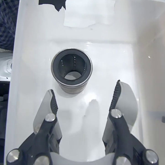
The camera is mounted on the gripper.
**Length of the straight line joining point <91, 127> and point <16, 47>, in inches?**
6 inches

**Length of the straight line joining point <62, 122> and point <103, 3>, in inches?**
7 inches

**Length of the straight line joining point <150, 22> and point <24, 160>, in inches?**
9 inches

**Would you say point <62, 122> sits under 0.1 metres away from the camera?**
Nope

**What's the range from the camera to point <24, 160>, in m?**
0.06 metres

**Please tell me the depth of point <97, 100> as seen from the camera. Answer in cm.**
20 centimetres

